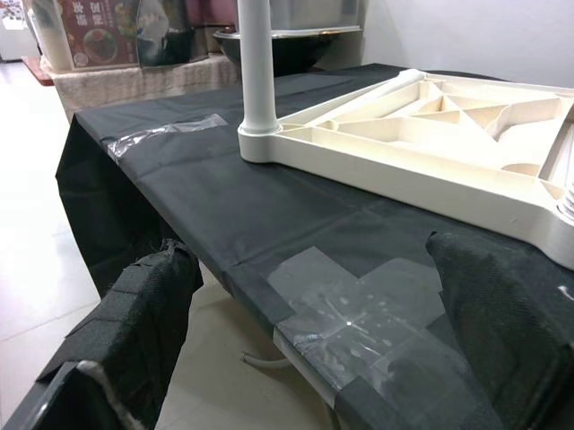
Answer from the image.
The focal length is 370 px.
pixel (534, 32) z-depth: 0.755 metres
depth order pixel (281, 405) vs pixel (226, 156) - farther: pixel (281, 405)
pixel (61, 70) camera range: 1.013 metres
